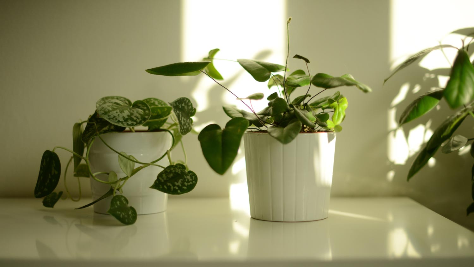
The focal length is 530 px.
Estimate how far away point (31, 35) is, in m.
0.992
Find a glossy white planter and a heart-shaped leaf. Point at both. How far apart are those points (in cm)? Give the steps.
Glossy white planter: at (289, 176), depth ~ 77.3 cm
Heart-shaped leaf: at (179, 69), depth ~ 73.9 cm
Difference in the image plane ~ 22.0 cm
Depth difference = 77.3 - 73.9 = 3.4 cm
Total distance = sqrt(difference in the image plane**2 + depth difference**2) = sqrt(22.0**2 + 3.4**2) = 22.3 cm
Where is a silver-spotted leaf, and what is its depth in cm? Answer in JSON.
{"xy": [175, 180], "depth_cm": 77.6}
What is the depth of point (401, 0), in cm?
98.0
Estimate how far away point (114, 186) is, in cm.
80.7
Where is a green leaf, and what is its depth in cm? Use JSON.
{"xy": [416, 58], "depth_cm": 80.5}
